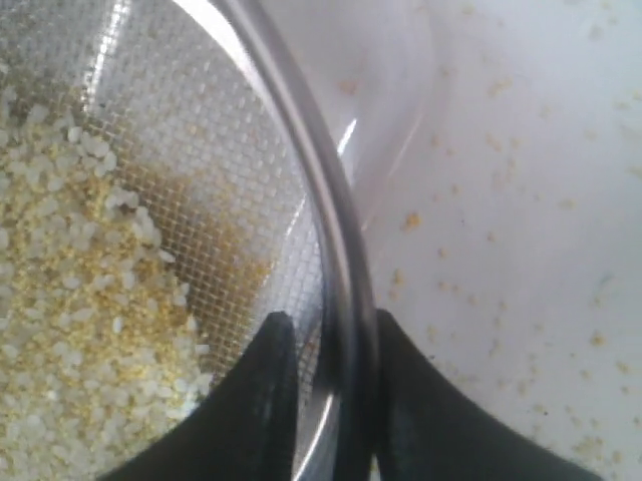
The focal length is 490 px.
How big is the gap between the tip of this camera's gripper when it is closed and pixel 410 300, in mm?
27

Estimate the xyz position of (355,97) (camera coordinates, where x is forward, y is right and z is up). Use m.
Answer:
(0.119, 0.009, 0.030)

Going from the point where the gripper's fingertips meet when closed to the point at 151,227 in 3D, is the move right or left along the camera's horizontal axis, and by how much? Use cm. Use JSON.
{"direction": "left", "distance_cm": 4.4}

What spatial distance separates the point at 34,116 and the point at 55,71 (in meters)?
0.012

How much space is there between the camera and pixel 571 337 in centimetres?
12.6

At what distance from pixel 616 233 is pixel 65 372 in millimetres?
144

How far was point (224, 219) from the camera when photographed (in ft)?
0.405

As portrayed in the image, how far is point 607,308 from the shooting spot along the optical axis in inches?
4.87

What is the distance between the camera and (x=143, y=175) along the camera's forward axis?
0.123 metres

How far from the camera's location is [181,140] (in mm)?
121

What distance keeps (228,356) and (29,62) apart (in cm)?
8.6

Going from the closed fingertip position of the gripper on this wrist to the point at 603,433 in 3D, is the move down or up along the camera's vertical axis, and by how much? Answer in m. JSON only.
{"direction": "down", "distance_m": 0.022}

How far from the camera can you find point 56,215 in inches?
4.86

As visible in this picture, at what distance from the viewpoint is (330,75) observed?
11.8cm

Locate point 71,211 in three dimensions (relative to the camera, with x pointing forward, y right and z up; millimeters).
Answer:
(123, -61, 2)

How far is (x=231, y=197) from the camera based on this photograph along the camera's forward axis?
0.123m

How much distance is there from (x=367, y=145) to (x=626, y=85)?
0.060 m

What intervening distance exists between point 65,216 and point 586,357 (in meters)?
0.135

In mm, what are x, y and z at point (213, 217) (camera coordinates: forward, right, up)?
(123, -27, 1)

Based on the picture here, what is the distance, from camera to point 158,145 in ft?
0.400

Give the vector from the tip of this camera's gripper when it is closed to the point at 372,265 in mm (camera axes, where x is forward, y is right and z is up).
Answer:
(7, 12, 22)

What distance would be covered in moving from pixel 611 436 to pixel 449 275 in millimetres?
60
